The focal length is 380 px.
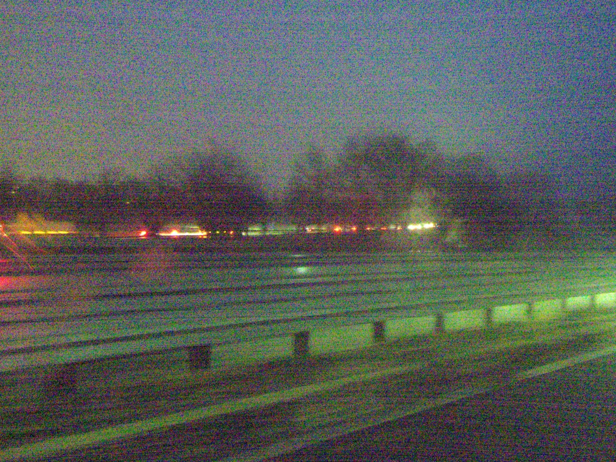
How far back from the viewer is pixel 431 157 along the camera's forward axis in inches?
1711

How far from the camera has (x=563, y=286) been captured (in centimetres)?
600

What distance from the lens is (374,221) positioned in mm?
34154

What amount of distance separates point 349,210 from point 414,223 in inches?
257

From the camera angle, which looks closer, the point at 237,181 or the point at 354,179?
the point at 354,179

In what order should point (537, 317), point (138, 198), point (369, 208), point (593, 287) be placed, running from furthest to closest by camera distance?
point (138, 198), point (369, 208), point (593, 287), point (537, 317)

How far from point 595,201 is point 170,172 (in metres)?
68.3

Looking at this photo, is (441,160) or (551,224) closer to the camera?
(441,160)

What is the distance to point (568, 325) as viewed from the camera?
5.55m

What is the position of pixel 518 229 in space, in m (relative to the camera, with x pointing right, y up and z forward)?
(29.61, 0.20, 51.25)

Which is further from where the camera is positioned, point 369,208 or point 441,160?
point 441,160

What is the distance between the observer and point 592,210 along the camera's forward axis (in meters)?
63.3

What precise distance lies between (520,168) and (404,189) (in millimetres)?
29656

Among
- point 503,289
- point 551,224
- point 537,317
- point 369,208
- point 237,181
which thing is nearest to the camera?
point 503,289

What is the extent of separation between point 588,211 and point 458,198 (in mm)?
42033

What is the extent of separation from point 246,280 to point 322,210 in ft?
103

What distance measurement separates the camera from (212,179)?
153 feet

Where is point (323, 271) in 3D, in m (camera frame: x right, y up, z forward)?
(0.17, -0.39, 3.85)

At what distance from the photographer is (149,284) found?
306cm

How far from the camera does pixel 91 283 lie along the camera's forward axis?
9.34 ft

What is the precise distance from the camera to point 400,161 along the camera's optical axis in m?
32.5

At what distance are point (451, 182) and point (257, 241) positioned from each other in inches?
1167

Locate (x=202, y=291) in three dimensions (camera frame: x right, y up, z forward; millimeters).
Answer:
(-886, -493, 3274)
